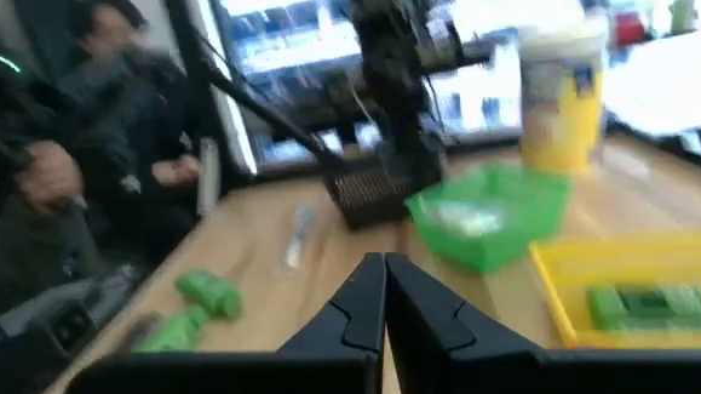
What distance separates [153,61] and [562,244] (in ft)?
2.87

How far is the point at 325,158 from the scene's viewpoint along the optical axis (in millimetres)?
759

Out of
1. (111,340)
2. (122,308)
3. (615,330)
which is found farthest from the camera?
(122,308)

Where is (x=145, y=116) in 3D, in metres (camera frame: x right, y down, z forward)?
(-0.447, -0.174, 0.860)

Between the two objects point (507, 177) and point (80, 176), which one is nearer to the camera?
point (507, 177)

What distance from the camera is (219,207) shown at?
0.71m

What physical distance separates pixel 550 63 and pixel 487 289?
1.020 feet

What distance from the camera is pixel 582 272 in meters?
0.32

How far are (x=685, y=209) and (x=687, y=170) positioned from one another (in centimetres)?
11.9

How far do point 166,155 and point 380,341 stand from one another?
926 mm

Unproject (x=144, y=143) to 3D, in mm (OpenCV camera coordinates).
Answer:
(-443, -114, 848)

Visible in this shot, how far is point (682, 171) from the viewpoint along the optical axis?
1.683ft

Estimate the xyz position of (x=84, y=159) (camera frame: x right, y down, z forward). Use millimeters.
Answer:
(-520, -73, 768)

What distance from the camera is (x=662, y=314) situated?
0.27m

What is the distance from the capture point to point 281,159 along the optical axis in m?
0.84

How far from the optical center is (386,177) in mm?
613

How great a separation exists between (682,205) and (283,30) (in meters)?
3.34

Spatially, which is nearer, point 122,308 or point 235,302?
point 235,302

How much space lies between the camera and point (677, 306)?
0.28 meters

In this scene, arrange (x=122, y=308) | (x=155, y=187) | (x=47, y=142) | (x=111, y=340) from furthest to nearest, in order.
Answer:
(x=155, y=187), (x=47, y=142), (x=122, y=308), (x=111, y=340)

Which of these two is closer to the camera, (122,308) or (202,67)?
(122,308)

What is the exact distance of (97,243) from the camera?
1.49 metres

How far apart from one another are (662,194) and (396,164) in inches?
13.48
